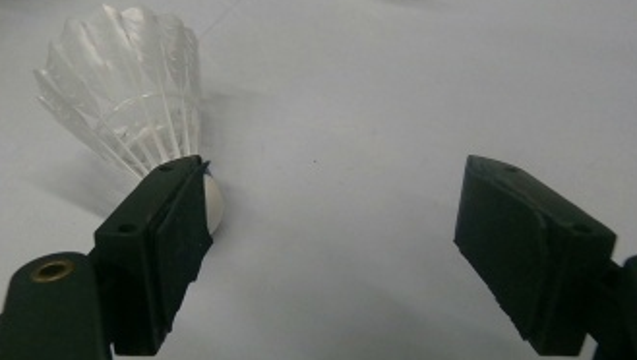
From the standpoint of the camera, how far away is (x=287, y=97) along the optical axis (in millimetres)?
186

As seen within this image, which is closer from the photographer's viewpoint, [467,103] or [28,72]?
[467,103]

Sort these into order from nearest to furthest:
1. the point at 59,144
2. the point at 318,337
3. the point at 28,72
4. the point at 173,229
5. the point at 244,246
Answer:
the point at 173,229
the point at 318,337
the point at 244,246
the point at 59,144
the point at 28,72

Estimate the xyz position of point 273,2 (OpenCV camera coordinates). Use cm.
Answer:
(-2.6, -10.2, 24.0)

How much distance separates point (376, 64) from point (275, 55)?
0.050 meters

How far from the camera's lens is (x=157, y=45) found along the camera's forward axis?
0.143 m

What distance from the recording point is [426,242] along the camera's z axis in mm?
136

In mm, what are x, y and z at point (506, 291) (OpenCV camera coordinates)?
(36, 22, 83)

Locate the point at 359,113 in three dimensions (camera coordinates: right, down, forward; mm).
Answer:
(17, -28, 176)

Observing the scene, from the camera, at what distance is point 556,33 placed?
194mm

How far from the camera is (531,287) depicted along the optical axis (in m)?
0.075

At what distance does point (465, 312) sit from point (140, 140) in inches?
4.45

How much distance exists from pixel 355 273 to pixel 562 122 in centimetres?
9.9

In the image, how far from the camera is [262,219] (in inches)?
5.81

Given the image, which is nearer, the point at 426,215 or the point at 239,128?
the point at 426,215

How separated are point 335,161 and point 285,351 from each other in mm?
71

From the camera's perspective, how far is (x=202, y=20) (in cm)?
23.7

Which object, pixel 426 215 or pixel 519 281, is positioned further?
pixel 426 215

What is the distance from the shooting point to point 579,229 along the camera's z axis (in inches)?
2.73

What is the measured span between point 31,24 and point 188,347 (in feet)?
0.826

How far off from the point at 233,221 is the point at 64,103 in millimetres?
70

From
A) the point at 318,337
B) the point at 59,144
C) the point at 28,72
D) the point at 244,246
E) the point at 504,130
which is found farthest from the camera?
the point at 28,72

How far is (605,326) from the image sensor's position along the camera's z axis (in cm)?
6.6
